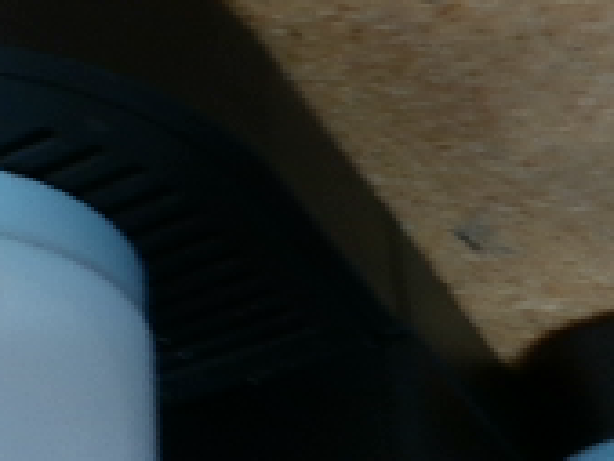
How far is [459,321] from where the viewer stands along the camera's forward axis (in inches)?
9.47

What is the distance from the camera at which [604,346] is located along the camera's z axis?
0.833ft

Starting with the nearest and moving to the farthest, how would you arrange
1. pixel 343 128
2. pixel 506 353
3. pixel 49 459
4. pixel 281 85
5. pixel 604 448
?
pixel 49 459 → pixel 281 85 → pixel 343 128 → pixel 604 448 → pixel 506 353

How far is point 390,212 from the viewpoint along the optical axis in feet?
0.713

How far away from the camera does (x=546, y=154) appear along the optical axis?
210 millimetres

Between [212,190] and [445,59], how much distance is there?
50 millimetres

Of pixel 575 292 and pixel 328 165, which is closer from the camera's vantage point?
pixel 328 165

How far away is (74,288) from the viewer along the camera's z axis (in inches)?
5.97

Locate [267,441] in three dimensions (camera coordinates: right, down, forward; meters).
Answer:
(-0.007, 0.038, 0.200)

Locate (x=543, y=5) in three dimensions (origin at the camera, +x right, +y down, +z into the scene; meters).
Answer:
(0.037, -0.036, 0.179)

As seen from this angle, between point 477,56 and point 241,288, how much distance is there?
0.181 ft

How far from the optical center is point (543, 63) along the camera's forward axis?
0.623 ft

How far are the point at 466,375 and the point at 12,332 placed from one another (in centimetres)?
11.4

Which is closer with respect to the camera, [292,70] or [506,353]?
[292,70]

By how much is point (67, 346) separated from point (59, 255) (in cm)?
1.5

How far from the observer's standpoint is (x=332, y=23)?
177 millimetres

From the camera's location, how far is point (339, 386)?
198 millimetres

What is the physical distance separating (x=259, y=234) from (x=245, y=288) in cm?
1.5

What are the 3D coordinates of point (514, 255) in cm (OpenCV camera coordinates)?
(4.3, 0.5, 23.6)

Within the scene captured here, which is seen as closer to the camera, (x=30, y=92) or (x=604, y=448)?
(x=30, y=92)

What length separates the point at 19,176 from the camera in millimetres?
155

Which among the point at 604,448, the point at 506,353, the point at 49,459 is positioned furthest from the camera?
the point at 506,353

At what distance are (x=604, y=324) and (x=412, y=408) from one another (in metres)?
0.080
